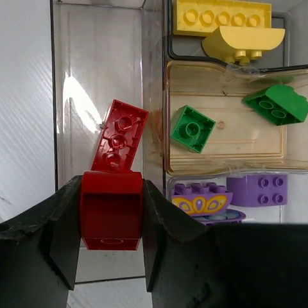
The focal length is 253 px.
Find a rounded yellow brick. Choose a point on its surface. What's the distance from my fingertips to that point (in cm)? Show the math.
Where the fingertips would meet: pixel (112, 184), depth ≈ 14.9 cm
Rounded yellow brick: pixel (243, 43), depth ≈ 21.4 cm
Ahead = object depth − fingertip depth = 21.4 − 14.9 = 6.5 cm
Right of the fingertips ≈ 11.0 cm
Down from the fingertips ≈ -11.4 cm
Straight-line distance = √(ahead² + right² + down²) = √(6.5² + 11.0² + (-11.4)²) = 17.1 cm
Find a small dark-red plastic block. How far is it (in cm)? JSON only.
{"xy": [110, 221], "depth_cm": 12.7}
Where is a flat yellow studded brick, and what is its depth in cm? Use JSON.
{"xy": [222, 15], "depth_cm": 23.0}
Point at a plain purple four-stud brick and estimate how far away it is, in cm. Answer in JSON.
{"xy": [265, 189], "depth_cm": 23.6}
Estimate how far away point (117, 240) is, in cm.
12.8
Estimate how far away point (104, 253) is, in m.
0.235
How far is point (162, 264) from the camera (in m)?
0.069
